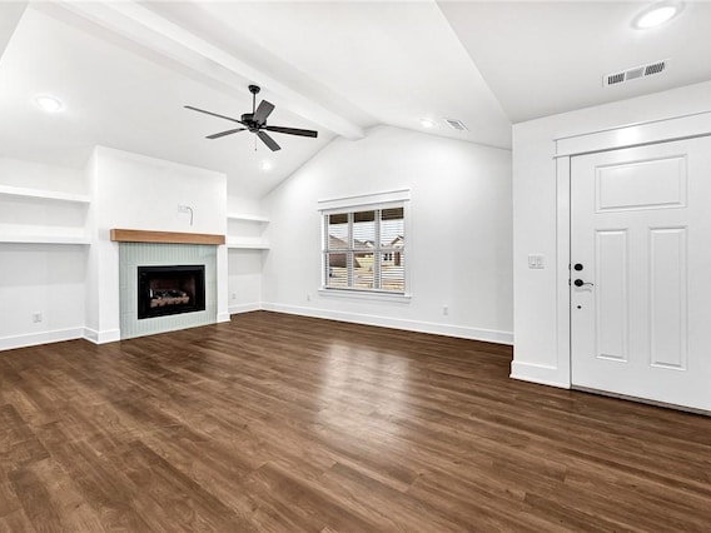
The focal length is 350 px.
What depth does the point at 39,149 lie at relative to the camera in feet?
16.0

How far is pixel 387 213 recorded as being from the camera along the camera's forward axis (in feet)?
19.7

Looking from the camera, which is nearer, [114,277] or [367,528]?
[367,528]

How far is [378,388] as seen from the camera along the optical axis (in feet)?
10.5

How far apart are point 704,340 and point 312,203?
5.91m

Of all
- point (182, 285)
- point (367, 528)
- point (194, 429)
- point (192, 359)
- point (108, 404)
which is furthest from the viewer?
point (182, 285)

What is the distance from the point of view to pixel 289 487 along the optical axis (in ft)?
6.11

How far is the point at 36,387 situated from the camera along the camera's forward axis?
3.40m

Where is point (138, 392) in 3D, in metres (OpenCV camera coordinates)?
(-1.92, 1.12, 3.23)

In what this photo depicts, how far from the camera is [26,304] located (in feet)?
16.4

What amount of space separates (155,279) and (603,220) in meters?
6.16

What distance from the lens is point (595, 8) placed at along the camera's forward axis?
1.83m

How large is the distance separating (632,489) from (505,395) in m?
1.25

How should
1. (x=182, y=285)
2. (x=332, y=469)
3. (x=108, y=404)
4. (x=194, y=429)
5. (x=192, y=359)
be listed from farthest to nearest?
(x=182, y=285) → (x=192, y=359) → (x=108, y=404) → (x=194, y=429) → (x=332, y=469)

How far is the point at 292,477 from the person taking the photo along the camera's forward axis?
6.38ft

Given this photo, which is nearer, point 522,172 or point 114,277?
point 522,172

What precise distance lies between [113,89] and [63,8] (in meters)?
1.19

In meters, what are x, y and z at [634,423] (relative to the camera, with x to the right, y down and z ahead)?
(1.99, 1.12, 2.46)

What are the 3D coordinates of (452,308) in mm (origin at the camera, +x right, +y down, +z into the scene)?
(1461, 626, 5258)

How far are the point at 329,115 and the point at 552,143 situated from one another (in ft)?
10.7

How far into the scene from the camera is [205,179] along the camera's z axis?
6.35 m

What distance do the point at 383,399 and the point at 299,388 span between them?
79cm

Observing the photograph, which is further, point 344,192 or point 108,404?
point 344,192
